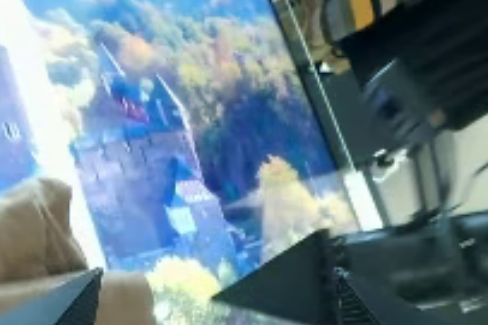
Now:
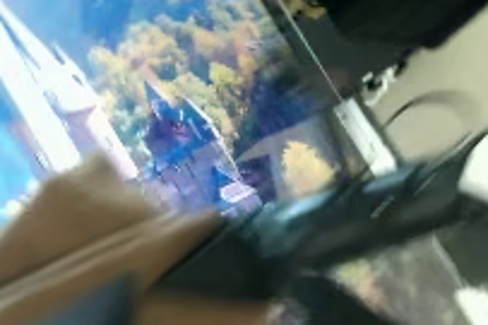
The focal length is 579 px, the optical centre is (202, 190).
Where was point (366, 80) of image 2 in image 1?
[378, 156]
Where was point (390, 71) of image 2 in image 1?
[404, 150]
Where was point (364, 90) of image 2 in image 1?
[373, 165]
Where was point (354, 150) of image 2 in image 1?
[350, 210]
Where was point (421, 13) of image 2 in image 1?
[449, 88]
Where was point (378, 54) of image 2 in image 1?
[395, 131]
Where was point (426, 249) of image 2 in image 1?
out of view
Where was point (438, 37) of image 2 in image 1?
[461, 119]
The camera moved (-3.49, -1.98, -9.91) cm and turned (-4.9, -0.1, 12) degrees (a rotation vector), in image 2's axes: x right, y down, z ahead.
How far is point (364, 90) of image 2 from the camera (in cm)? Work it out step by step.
In image 1: (373, 165)
Lens distortion: small
Corrected for the turn = (373, 165) rotated by (4.9, 0.1, -12) degrees = (362, 80)
Parallax in y = 80 - 90 = -10 px
Pixels from centre = 80 - 190 = -110 px
Depth = (focal length * move down - pixels from centre * move ahead) / parallax = (579 * (-1.98) - (-110) * (-9.91)) / (-10) = (-1146.42 - 1090.1) / (-10) = -2236.52 / (-10) = 223.7 cm
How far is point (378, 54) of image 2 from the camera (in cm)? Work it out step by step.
In image 1: (395, 131)
Lens distortion: small
Corrected for the turn = (395, 131) rotated by (4.9, 0.1, -12) degrees = (377, 41)
Parallax in y = 41 - 54 = -13 px
Pixels from centre = 41 - 190 = -149 px
Depth = (focal length * move down - pixels from centre * move ahead) / parallax = (579 * (-1.98) - (-149) * (-9.91)) / (-13) = (-1146.42 - 1476.59) / (-13) = -2623.01 / (-13) = 201.8 cm
